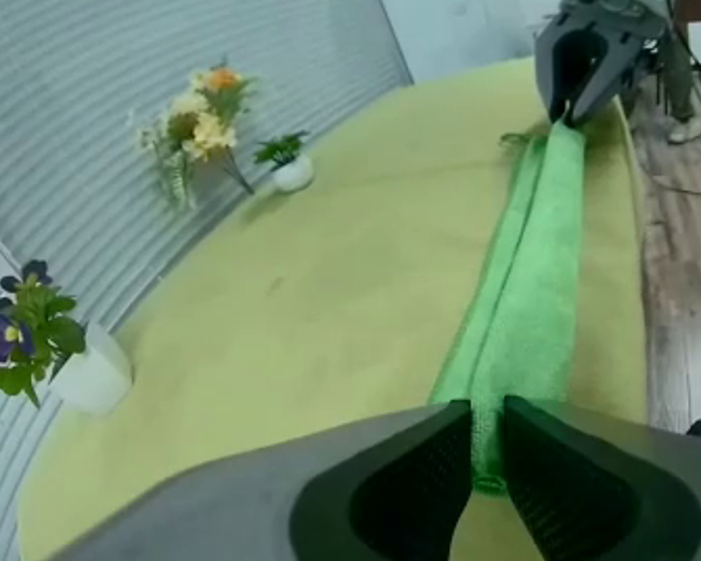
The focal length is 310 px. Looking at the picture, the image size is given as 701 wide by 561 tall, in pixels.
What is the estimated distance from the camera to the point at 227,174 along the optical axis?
579mm

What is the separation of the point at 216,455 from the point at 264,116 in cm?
60.5

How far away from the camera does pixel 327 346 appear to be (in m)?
0.21

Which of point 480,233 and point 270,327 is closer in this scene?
point 480,233

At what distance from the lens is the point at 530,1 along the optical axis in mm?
1647

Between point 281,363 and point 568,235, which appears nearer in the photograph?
point 568,235

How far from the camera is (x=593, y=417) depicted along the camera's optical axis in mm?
76

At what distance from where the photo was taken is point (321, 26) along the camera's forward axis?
2.167 feet

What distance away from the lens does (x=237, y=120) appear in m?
0.56

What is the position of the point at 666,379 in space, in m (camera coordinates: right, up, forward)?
(0.816, -0.316, 0.560)

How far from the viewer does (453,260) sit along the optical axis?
7.84 inches

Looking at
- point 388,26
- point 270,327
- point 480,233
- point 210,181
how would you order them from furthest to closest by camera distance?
point 388,26, point 210,181, point 270,327, point 480,233

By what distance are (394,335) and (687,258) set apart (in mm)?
1234

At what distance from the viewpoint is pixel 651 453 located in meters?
0.05

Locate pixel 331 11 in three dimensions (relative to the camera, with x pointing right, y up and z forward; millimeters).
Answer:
(-102, 666, 670)

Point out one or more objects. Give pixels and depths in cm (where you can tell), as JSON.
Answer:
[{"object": "orange-flowered plant", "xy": [206, 118], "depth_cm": 47.9}, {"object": "purple-flowered plant", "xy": [32, 329]}, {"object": "small green plant", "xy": [285, 153], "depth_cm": 44.7}]

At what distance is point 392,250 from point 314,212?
6.37 inches

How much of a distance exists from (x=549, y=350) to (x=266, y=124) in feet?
2.17
